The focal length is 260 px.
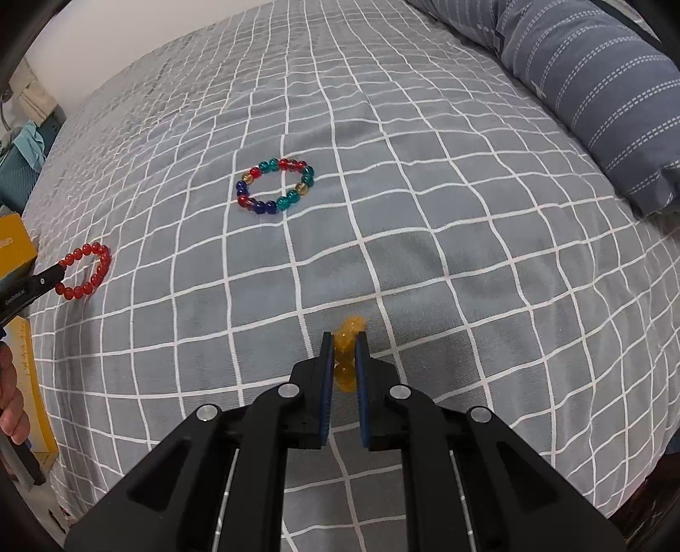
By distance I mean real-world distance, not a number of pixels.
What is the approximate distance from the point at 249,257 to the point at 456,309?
0.468ft

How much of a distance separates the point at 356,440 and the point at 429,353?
2.65 inches

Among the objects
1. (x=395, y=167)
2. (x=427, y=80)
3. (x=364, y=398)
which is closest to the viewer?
(x=364, y=398)

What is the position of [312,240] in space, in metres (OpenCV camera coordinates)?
(-0.024, -0.025, 0.176)

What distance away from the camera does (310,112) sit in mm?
251

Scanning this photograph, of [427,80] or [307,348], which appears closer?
[307,348]

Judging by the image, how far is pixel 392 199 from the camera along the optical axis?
0.183 m

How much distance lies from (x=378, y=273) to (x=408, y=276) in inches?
0.75

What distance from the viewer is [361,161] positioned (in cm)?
20.6

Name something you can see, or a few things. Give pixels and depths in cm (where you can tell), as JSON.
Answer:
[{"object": "multicoloured bead bracelet", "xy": [276, 189]}, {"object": "amber bead jewelry", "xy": [347, 355], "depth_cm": 10.9}]

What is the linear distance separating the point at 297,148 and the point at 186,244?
0.427 ft

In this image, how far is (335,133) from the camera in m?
0.224

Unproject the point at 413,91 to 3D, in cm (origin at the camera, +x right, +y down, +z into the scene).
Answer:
(8.2, -23.0, 25.9)

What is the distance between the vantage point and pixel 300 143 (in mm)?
221

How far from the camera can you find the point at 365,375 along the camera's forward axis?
3.23 inches

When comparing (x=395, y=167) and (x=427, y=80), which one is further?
(x=427, y=80)

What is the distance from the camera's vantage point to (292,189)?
0.199 metres

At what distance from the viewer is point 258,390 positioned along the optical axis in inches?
5.55
